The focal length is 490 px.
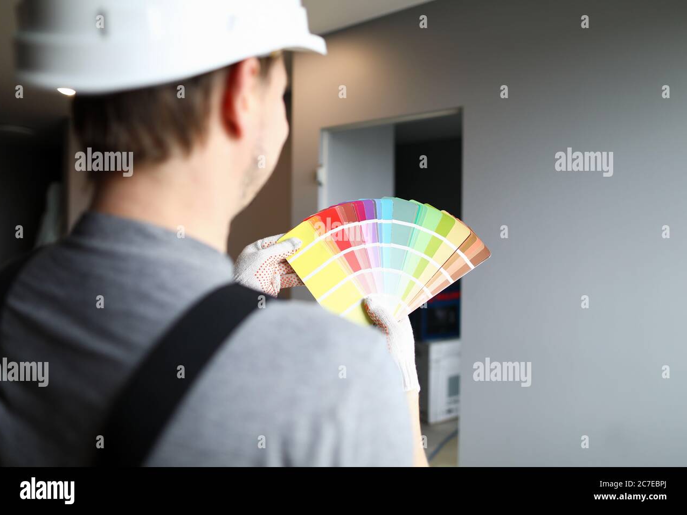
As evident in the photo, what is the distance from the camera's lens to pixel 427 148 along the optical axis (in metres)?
5.45

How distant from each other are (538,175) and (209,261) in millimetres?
2120

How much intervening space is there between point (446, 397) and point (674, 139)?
8.19 feet

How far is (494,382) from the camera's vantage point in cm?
243

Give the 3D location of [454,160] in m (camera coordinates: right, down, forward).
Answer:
(1.19, -1.04, 5.23)

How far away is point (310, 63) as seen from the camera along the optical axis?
10.5 ft

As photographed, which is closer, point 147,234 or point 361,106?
point 147,234

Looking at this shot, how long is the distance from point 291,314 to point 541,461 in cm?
228

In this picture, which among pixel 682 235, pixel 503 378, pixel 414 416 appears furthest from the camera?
pixel 503 378

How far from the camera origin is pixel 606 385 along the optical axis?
211 centimetres

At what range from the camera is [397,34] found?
8.98 ft

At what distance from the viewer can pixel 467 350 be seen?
8.25 feet

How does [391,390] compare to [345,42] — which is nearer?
[391,390]

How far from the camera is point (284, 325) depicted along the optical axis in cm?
41

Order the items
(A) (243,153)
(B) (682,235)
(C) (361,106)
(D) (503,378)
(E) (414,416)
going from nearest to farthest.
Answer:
(A) (243,153)
(E) (414,416)
(B) (682,235)
(D) (503,378)
(C) (361,106)

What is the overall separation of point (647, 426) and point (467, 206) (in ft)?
4.05

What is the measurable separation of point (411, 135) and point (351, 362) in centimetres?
490

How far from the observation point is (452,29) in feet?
8.26

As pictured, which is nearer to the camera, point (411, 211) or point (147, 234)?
point (147, 234)

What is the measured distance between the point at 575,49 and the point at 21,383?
7.88 feet

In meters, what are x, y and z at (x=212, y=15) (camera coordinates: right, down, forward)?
(-0.12, -0.23, 0.46)

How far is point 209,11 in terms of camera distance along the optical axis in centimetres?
46

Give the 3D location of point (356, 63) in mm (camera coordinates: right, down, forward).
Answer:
(78, -1172, 2945)
